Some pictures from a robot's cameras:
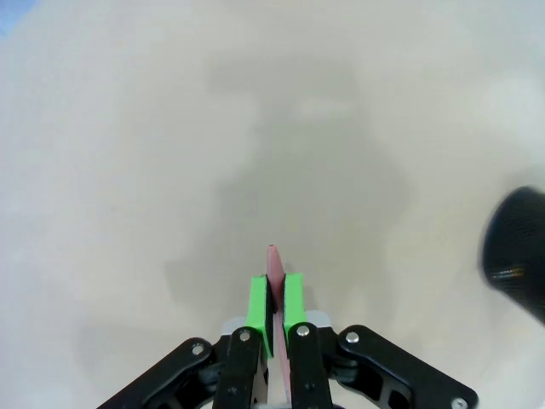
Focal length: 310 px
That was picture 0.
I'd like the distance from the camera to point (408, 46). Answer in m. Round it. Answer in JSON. {"value_m": 0.15}
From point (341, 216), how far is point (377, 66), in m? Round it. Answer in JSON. {"value_m": 0.09}
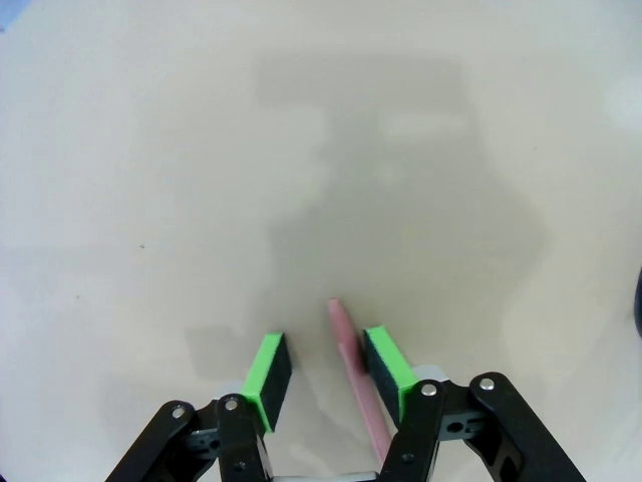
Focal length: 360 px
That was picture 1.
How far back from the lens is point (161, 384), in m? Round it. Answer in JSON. {"value_m": 0.17}
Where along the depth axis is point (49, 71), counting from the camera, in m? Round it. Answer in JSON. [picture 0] {"value_m": 0.15}
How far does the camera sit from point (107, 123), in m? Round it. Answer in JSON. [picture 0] {"value_m": 0.16}
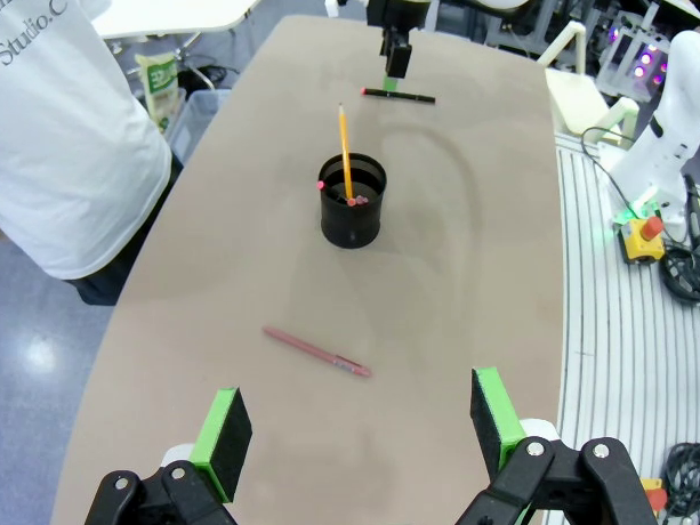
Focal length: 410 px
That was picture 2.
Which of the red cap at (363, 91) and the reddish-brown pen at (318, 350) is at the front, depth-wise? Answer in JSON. {"value": "reddish-brown pen"}
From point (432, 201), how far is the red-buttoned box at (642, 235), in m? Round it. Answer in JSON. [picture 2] {"value_m": 0.46}
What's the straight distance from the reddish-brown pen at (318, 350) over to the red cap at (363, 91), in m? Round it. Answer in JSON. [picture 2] {"value_m": 0.47}
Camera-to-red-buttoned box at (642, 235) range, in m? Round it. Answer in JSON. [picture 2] {"value_m": 0.67}
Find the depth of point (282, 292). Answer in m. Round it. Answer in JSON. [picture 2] {"value_m": 0.53}
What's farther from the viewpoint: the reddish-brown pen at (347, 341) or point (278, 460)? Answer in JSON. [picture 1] {"value": "point (278, 460)"}
